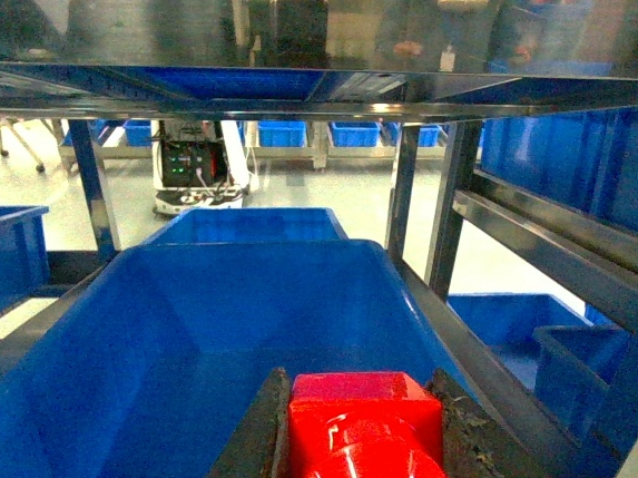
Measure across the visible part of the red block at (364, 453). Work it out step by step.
Physical size ≈ 2.9 cm
Opposite edges: (290, 455), (443, 452)
Apparent size = √((443 - 290)² + (455 - 452)²) = 153 px
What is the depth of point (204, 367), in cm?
61.3
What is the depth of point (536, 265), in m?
0.673
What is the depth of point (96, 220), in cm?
99.9
